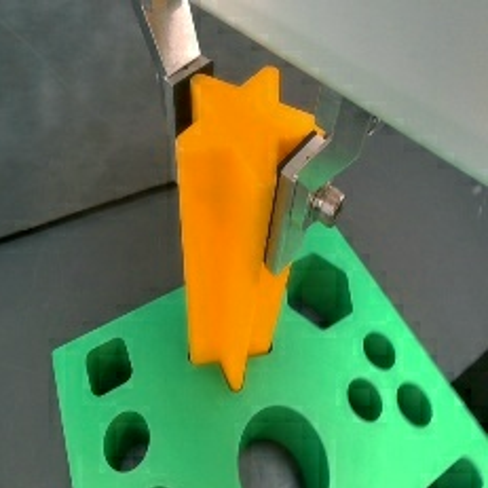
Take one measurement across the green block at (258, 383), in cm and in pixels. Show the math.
Real size ~ 24.8 cm
Edge pixels: (58, 383), (446, 383)
Apparent size = 446 - 58 = 388 px
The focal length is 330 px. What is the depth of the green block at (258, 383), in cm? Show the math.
Distance = focal length * real size / apparent size = 330 * 24.8 / 388 = 21.1 cm
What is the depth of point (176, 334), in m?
0.225
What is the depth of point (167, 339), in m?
0.224
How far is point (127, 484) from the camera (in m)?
0.180
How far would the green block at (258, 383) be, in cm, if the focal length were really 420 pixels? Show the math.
Distance = focal length * real size / apparent size = 420 * 24.8 / 388 = 26.8 cm
